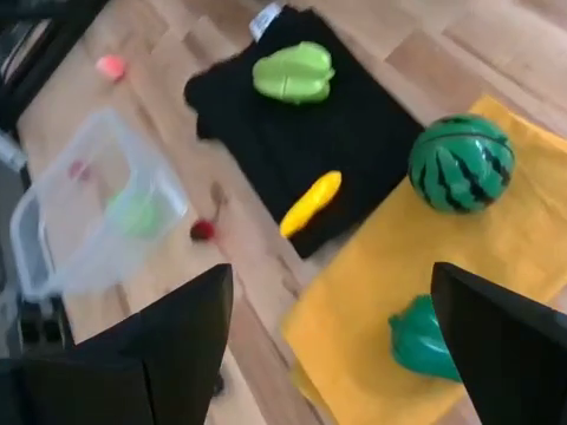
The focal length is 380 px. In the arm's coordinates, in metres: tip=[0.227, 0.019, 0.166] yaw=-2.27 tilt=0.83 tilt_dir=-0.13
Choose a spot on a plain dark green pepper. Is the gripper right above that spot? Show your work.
Plain dark green pepper: pixel (419, 350)
Going straight down, the gripper lands at: (452, 311)
Gap right in the image: about -0.014 m
Gap up in the image: about -0.024 m
Image right, in the arm's axes = (cos(yaw), sin(yaw)) = (cos(-2.27), sin(-2.27)) = (-0.644, -0.765)
Image up, in the arm's axes = (-sin(yaw), cos(yaw)) = (0.765, -0.644)
Move = gap right * image right + gap up * image up = -0.014 * (-0.644, -0.765) + (-0.024) * (0.765, -0.644) = (-0.009, 0.026) m
New position = tip + move = (0.227, 0.019) + (-0.009, 0.026) = (0.218, 0.045) m
Length of the move = sqrt((-0.009)^2 + 0.026^2) = 0.028 m
Lined up (within 0.02 m)? 0.028 >= 0.02, so no
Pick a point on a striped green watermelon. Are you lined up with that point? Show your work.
Striped green watermelon: pixel (462, 152)
Going straight down, the gripper lands at: (452, 311)
Gap right in the image: about 0.026 m
Gap up in the image: about 0.082 m
Image right, in the arm's axes = (cos(yaw), sin(yaw)) = (cos(-2.27), sin(-2.27)) = (-0.644, -0.765)
Image up, in the arm's axes = (-sin(yaw), cos(yaw)) = (0.765, -0.644)
Move = gap right * image right + gap up * image up = 0.026 * (-0.644, -0.765) + 0.082 * (0.765, -0.644) = (0.046, -0.073) m
New position = tip + move = (0.227, 0.019) + (0.046, -0.073) = (0.273, -0.054) m
Length of the move = sqrt(0.046^2 + (-0.073)^2) = 0.086 m
Lined up (within 0.02 m)? 0.086 >= 0.02, so no
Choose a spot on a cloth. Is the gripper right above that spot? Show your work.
Cloth: pixel (349, 135)
Going straight down, the gripper lands at: (452, 311)
Gap right in the image: about -0.062 m
Gap up in the image: about 0.142 m
Image right, in the arm's axes = (cos(yaw), sin(yaw)) = (cos(-2.27), sin(-2.27)) = (-0.644, -0.765)
Image up, in the arm's axes = (-sin(yaw), cos(yaw)) = (0.765, -0.644)
Move = gap right * image right + gap up * image up = -0.062 * (-0.644, -0.765) + 0.142 * (0.765, -0.644) = (0.149, -0.044) m
New position = tip + move = (0.227, 0.019) + (0.149, -0.044) = (0.376, -0.025) m
Length of the move = sqrt(0.149^2 + (-0.044)^2) = 0.155 m
Lined up (within 0.02 m)? 0.155 >= 0.02, so no
